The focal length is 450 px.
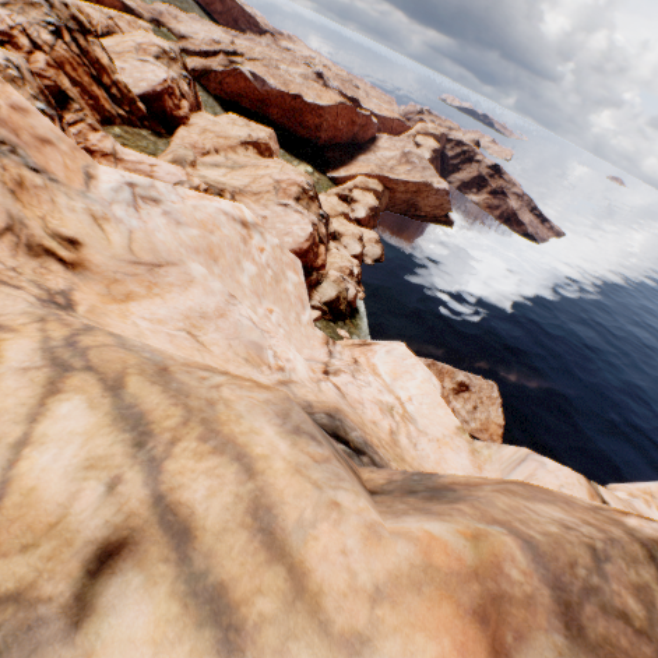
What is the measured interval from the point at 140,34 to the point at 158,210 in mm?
57934

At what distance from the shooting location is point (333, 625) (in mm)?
3618

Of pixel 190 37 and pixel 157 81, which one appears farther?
pixel 190 37

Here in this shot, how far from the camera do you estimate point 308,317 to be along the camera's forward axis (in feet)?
54.1

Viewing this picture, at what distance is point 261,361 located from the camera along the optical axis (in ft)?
35.0

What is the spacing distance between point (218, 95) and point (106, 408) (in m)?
76.1

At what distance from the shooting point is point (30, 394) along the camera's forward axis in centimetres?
496

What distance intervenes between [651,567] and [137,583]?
5.23 meters

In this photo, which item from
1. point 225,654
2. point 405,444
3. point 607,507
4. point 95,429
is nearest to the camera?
point 225,654

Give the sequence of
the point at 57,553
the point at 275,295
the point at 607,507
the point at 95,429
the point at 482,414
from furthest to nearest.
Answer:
the point at 482,414
the point at 275,295
the point at 607,507
the point at 95,429
the point at 57,553

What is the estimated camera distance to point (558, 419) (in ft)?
169

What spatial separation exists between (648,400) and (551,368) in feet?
57.7

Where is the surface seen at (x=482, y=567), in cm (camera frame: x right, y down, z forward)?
(147, 227, 436)

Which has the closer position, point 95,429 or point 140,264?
point 95,429

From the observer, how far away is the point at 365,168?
7745 centimetres

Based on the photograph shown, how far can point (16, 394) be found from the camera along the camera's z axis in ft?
16.1

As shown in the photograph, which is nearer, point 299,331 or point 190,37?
point 299,331

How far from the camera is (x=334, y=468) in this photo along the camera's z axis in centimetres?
516

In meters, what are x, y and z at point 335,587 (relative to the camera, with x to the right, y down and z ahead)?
(0.06, 2.17, 3.85)

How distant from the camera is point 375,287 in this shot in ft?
190

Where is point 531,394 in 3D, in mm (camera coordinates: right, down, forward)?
(24120, 7662, 53217)

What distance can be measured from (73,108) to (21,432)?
44.5 metres

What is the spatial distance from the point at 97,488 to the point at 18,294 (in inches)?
157
